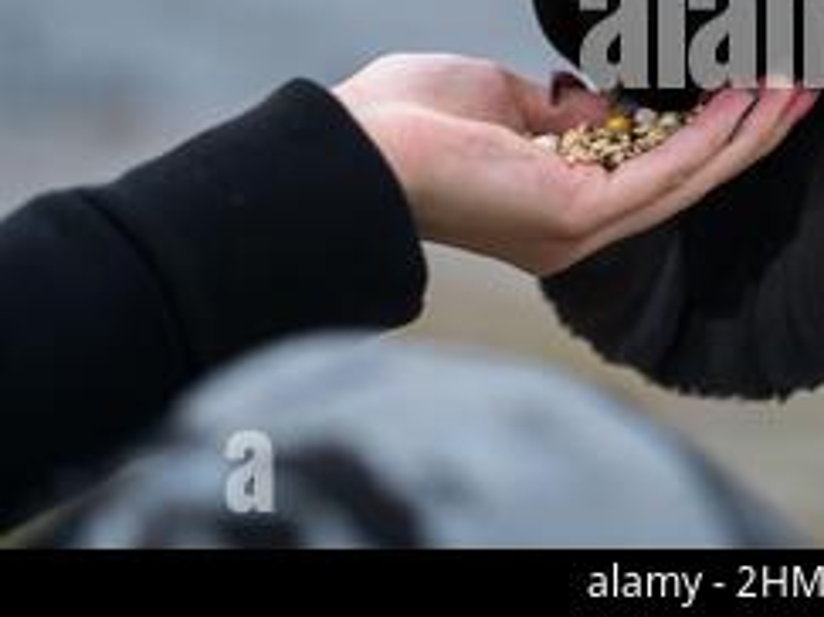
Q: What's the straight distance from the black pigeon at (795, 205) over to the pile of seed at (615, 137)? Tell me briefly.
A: It comes to 11.3 centimeters.
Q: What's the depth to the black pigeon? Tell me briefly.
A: It's about 123.6 centimeters away.
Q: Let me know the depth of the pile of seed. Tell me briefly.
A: It's about 114.5 centimeters away.
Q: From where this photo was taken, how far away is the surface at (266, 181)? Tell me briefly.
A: 99.6 centimeters or so.
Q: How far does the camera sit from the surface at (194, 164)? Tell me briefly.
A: It's roughly 99.0 centimeters from the lens.
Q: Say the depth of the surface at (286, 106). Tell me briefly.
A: Depth: 101.9 centimeters.
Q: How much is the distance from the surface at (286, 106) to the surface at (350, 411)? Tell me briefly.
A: I get 69.4 centimeters.
